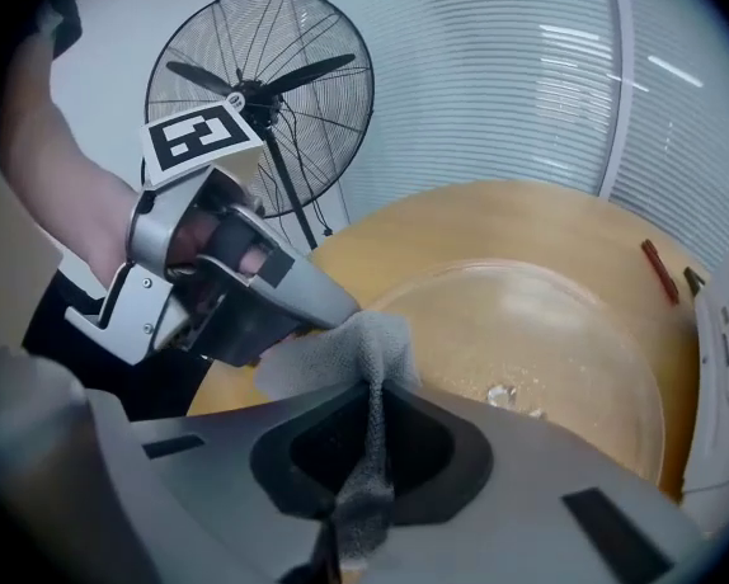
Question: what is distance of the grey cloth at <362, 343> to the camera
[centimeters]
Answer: 11.2

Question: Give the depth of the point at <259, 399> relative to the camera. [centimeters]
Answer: 13.6

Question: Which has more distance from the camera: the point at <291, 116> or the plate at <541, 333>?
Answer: point at <291, 116>

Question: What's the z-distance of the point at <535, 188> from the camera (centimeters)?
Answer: 28.7

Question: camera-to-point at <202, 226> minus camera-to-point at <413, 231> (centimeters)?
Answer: -14.6

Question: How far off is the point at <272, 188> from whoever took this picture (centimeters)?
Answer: 64.2

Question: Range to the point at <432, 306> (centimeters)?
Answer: 14.6

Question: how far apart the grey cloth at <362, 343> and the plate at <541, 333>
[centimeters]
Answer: 12.9

